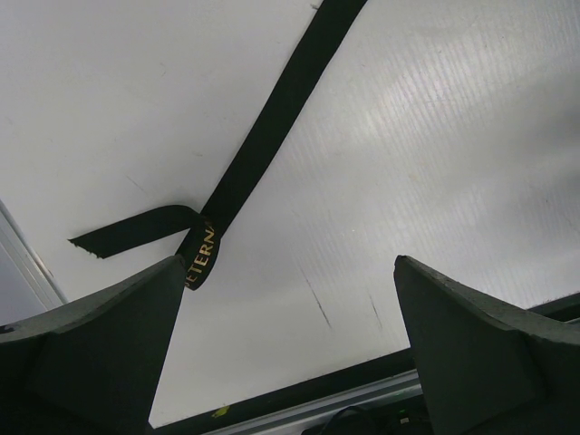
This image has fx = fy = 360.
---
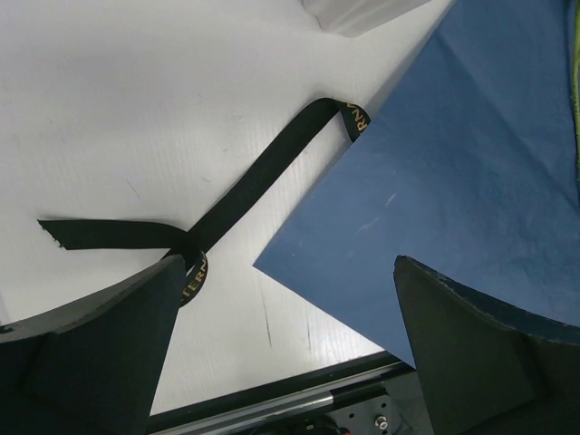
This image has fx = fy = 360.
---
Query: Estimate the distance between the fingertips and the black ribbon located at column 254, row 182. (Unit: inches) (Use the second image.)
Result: 6.5in
